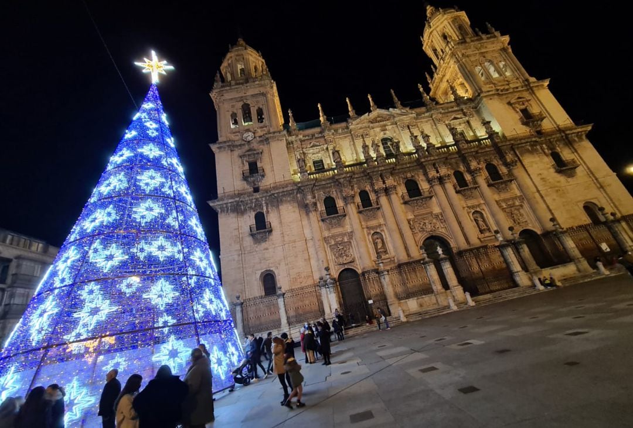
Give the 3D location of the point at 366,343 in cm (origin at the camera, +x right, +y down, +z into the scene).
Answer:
(199, 519, 1038)

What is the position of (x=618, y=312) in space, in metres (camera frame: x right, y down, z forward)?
(6.98, 2.29, 5.98)

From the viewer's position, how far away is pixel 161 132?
27.9ft

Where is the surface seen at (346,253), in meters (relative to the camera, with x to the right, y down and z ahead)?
(2.16, 2.91, 18.91)

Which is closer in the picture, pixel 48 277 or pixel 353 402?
pixel 353 402

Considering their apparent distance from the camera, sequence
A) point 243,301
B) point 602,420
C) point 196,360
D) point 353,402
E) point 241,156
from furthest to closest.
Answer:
point 241,156 > point 243,301 > point 353,402 > point 196,360 > point 602,420

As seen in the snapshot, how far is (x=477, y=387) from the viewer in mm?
3725

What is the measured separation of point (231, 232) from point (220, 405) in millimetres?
14655

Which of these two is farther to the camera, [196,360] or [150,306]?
[150,306]

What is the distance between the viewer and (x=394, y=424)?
3.23m

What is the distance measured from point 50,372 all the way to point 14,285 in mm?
21877

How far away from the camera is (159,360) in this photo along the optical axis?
5.44 metres

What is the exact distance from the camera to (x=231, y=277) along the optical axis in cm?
1806

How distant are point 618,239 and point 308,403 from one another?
25.1 meters

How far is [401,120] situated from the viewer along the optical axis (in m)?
25.0

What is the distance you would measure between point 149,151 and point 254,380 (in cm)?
774

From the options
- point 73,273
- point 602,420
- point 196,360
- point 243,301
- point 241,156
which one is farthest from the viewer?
point 241,156

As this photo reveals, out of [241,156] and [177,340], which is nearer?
[177,340]

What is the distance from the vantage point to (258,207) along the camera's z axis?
68.3 ft

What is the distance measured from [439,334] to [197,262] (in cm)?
791

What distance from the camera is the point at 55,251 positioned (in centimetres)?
2269

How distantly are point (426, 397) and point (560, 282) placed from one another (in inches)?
734

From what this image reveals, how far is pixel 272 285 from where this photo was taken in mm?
18453
